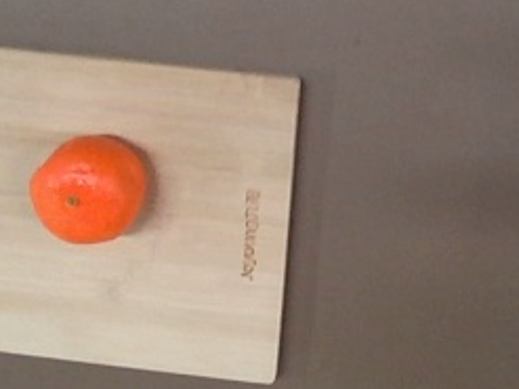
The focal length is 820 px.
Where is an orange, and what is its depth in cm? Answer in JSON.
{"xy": [91, 186], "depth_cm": 53.7}
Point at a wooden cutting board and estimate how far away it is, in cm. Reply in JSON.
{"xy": [179, 295], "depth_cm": 61.5}
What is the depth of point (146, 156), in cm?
58.8
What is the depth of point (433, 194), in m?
0.60
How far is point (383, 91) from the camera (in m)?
0.58
